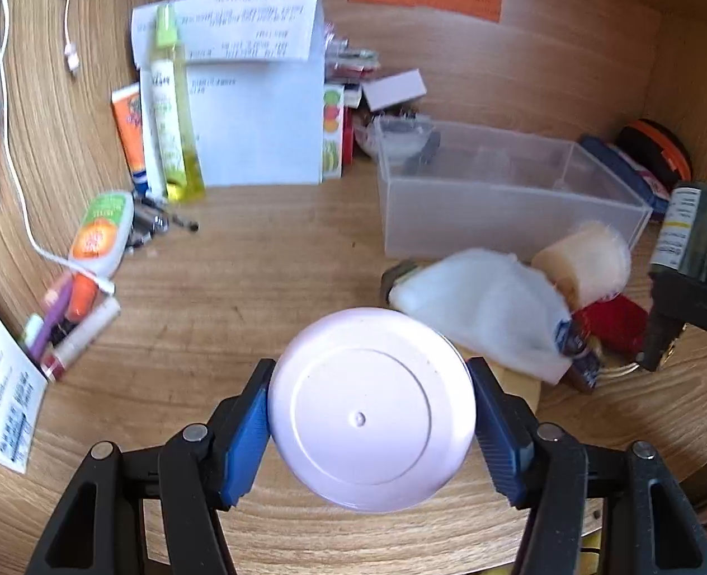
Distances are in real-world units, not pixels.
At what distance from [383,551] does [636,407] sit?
0.19 meters

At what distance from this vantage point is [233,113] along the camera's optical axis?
31.6cm

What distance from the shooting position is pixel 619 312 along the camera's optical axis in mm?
209

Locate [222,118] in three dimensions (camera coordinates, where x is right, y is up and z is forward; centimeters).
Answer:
(-14.3, 17.8, 31.8)

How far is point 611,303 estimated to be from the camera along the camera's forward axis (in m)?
0.22

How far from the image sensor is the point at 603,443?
15.2 centimetres

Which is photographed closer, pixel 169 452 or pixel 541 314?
pixel 169 452

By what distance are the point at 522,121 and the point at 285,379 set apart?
523mm

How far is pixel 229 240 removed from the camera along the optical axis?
290 millimetres

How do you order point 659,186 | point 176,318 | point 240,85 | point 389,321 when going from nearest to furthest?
point 389,321 → point 176,318 → point 240,85 → point 659,186

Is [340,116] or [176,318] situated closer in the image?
[176,318]

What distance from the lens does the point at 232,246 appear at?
0.28 metres

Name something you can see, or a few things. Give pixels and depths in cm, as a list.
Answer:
- pale round jar [371, 410]: 8.9 cm

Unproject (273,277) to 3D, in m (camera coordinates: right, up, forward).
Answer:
(-0.061, 0.007, 0.256)

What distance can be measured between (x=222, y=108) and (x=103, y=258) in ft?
0.64

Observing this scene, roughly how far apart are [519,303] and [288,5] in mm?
288

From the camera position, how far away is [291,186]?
36.6 cm

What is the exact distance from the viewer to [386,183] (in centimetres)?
22.7
